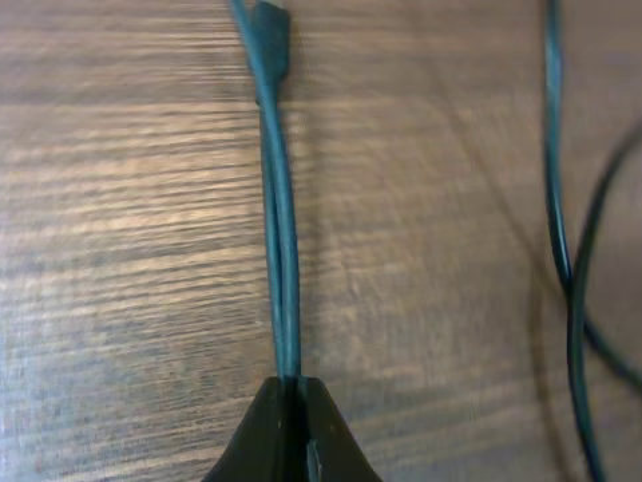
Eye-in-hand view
Q1. Is the spot at pixel 43,297 less than 0.05 m from the camera? Answer yes or no.
A1. no

Q2. How far into the scene is the spot at pixel 407,247, counting from the camera? A rough figure will do.
A2. roughly 0.12 m

Q3. depth from camera for the spot at pixel 260,232
A rough figure will do.
A3. roughly 0.11 m

